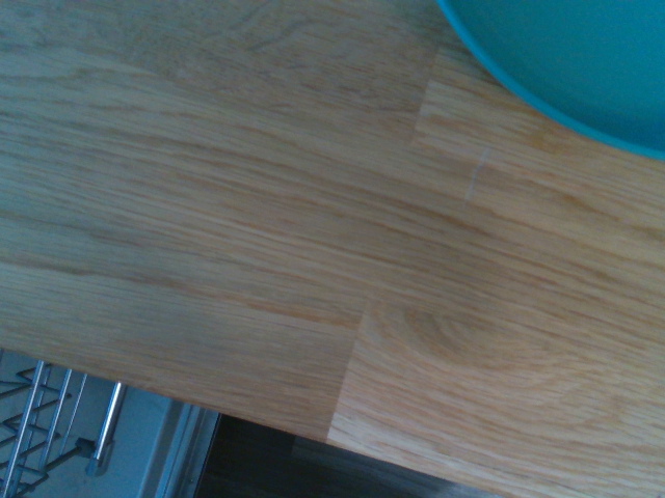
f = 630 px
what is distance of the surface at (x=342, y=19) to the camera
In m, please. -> Roughly 0.239 metres
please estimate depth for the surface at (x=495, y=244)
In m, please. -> Roughly 0.243 metres
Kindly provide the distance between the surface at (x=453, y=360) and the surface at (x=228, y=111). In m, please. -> Roughly 0.129 metres
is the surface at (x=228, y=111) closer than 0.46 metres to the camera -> Yep
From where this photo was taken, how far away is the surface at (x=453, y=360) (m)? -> Roughly 0.244 metres
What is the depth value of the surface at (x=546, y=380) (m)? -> Roughly 0.246 metres
